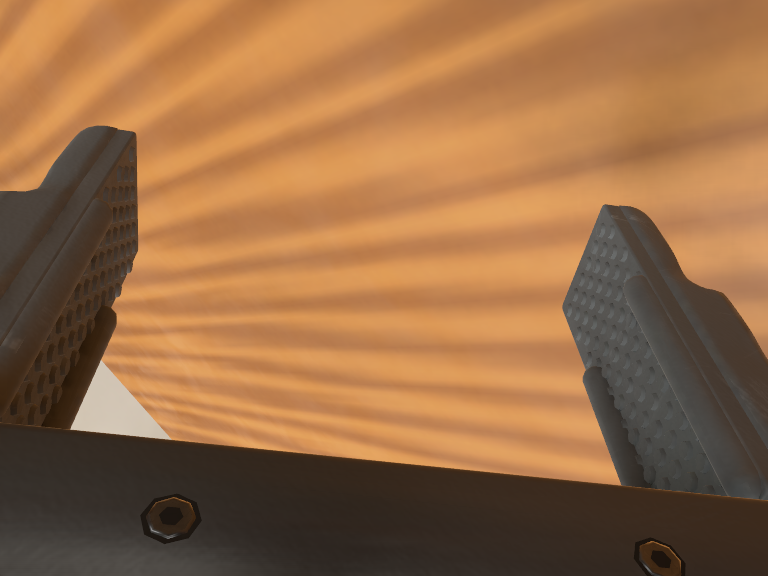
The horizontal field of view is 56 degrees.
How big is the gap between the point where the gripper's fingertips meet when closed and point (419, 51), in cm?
6.3

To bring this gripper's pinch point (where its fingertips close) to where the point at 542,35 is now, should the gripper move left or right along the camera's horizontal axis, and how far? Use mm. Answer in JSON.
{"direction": "right", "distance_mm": 40}

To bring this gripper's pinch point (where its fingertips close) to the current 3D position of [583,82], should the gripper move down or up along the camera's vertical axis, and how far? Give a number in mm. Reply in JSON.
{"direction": "up", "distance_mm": 35}

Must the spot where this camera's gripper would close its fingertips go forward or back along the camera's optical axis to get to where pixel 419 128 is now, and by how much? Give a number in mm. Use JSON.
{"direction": "forward", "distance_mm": 55}

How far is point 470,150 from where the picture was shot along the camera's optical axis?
0.201m

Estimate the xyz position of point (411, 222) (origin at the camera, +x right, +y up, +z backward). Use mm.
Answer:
(9, 22, -238)

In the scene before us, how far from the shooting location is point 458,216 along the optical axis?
8.74 inches

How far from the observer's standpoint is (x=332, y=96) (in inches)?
8.69

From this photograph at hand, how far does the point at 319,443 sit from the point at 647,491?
0.362m

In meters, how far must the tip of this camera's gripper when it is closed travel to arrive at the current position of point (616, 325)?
0.054

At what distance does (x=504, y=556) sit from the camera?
62 millimetres

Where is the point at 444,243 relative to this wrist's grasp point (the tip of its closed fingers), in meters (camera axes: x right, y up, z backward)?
(0.023, 0.001, -0.081)

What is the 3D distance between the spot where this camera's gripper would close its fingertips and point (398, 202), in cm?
8.4

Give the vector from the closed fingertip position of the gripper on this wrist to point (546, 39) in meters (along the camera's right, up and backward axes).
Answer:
(0.041, 0.044, -0.012)

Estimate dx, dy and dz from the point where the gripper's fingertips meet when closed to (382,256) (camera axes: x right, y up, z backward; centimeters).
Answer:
(0.3, -0.2, -10.7)

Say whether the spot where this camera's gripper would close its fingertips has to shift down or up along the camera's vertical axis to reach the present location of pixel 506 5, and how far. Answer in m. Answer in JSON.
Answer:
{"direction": "up", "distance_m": 0.052}

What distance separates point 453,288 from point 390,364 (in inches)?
2.86

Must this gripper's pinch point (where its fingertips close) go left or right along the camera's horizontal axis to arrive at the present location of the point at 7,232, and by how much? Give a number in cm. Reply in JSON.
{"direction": "left", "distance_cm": 5.1}

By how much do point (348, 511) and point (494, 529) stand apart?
0.013 m

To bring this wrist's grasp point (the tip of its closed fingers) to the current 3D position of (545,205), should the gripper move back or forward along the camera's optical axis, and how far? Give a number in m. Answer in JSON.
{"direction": "forward", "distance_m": 0.045}
